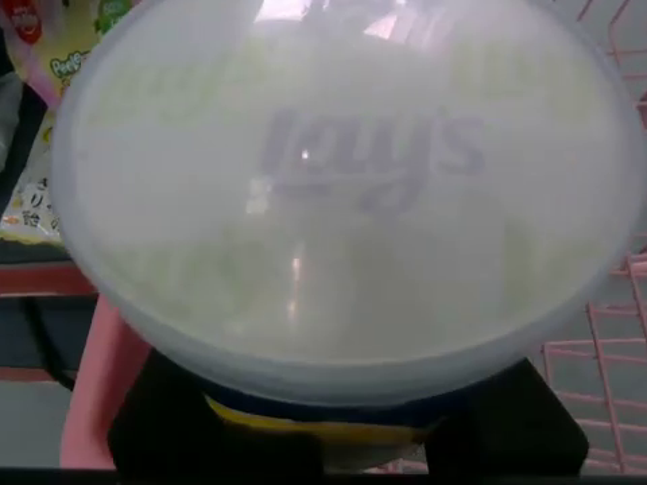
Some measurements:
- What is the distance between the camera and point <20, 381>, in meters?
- The depth is 0.929 meters.
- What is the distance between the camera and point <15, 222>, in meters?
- The depth is 0.457 meters.
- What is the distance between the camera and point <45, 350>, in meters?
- The depth is 0.878 meters.
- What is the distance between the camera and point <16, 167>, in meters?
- The depth is 0.531 meters.
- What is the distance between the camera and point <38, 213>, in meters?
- The depth is 0.453 meters.
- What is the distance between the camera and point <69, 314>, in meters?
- The depth is 0.895 meters.
